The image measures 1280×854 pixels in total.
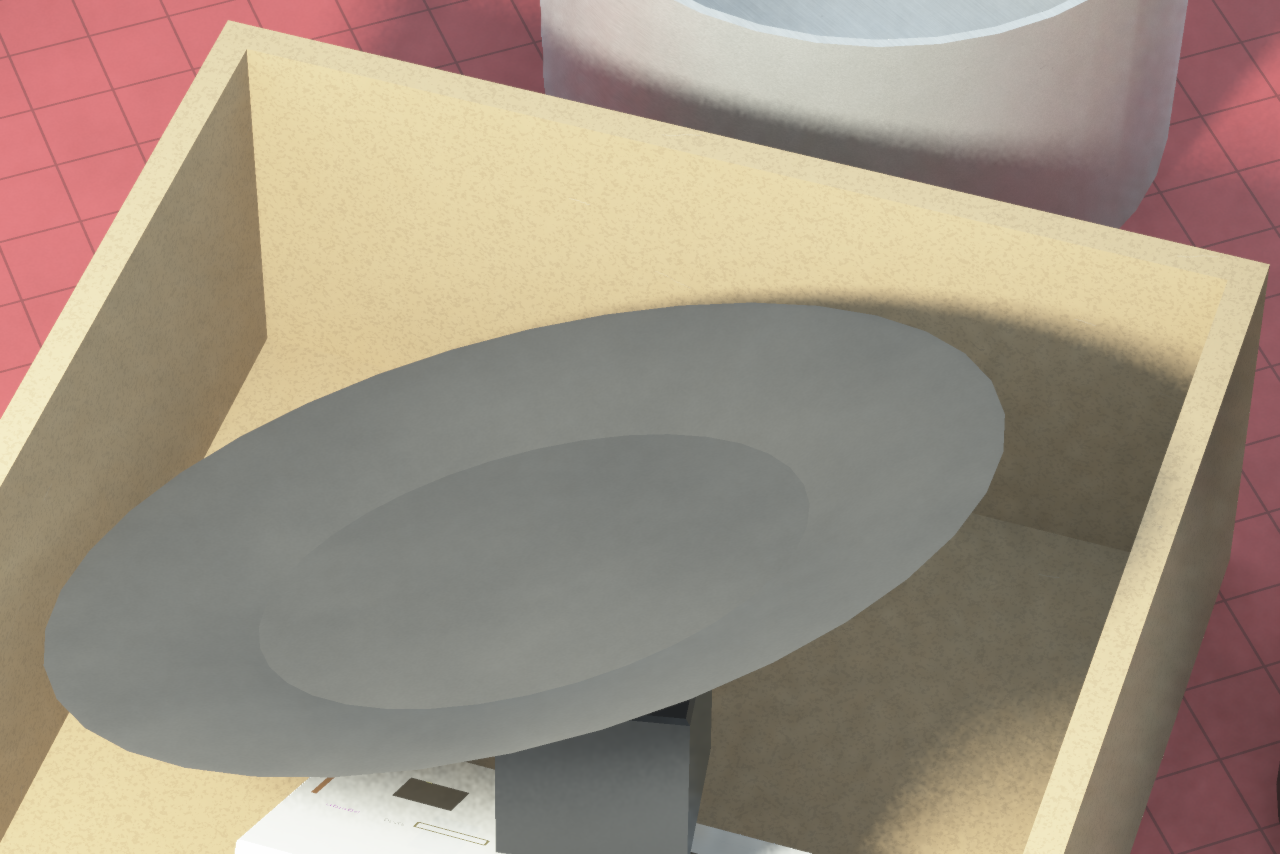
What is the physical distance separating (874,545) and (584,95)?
316 millimetres

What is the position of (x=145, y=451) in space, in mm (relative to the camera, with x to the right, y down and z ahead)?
(-138, 7, 1424)

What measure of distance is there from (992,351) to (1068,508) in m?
0.062

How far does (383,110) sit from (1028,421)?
7.89 inches

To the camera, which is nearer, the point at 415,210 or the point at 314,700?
the point at 314,700

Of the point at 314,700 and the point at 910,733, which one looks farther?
the point at 910,733

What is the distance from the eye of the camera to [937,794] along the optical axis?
139.6cm

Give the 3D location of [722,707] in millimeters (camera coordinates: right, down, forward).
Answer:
(23, 78, 1417)

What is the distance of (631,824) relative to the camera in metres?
1.269

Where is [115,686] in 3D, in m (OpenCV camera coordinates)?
(-0.130, 0.064, 1.265)

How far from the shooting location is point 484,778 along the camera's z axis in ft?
4.368

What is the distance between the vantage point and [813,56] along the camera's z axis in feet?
4.724

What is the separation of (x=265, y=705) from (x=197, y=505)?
12.0 cm

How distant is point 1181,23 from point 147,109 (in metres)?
0.320

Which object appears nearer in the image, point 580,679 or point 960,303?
point 580,679

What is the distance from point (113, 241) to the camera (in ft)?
4.509

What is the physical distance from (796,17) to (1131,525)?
240mm

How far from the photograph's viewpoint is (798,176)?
4.568 feet

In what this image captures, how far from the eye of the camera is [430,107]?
141.9 cm

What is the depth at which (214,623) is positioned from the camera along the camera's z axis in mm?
1300

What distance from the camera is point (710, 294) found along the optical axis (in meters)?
1.436
